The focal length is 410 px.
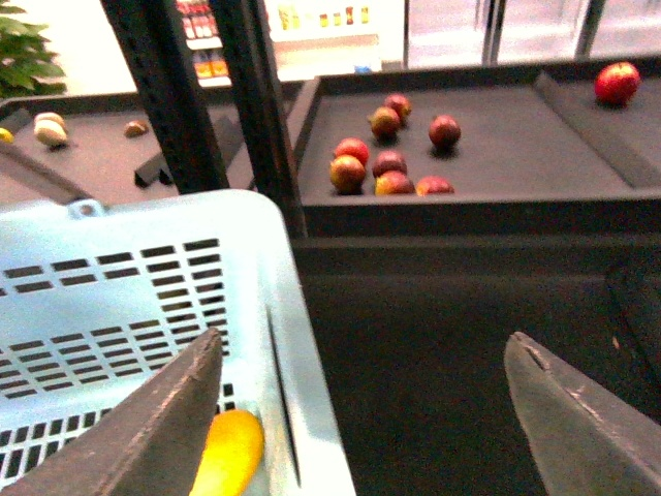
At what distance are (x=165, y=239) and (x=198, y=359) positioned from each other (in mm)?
214

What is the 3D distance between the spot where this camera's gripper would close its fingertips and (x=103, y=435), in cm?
5.7

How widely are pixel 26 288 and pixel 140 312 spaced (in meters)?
0.076

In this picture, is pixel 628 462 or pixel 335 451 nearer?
pixel 628 462

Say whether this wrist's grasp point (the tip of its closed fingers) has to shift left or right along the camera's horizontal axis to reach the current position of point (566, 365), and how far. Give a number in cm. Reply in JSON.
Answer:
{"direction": "right", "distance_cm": 4.1}

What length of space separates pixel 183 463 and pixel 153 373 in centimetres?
31.6

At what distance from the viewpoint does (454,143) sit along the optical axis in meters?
0.998

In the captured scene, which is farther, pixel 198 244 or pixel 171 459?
pixel 198 244

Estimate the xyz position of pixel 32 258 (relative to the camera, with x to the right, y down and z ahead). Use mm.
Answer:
(-195, 4, 266)

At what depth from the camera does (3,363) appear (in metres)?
0.316

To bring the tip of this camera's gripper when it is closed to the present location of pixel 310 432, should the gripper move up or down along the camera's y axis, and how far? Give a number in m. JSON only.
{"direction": "down", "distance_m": 0.046}

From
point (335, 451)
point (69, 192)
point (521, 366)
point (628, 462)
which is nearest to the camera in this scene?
point (628, 462)

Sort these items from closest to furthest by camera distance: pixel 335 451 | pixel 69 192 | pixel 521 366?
1. pixel 521 366
2. pixel 335 451
3. pixel 69 192

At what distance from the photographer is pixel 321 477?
0.462 ft

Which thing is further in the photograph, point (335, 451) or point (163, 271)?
point (163, 271)

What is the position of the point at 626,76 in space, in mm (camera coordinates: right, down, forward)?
(749, -446, 1033)

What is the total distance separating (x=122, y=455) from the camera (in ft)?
0.202

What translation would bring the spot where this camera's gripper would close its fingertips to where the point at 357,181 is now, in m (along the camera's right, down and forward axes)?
(0.049, -0.174, 0.774)

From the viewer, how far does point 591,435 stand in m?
0.071

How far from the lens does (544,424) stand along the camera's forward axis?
8.3 cm

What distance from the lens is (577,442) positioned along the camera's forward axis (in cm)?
7.5

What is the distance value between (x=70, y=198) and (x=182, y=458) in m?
0.242

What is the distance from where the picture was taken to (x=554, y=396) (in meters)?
0.080

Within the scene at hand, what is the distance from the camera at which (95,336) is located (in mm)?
322

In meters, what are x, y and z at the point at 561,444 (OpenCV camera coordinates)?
(0.044, 0.037, 0.079)

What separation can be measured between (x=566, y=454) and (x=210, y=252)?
25.2 centimetres

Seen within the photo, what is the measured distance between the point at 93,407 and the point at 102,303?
0.390 ft
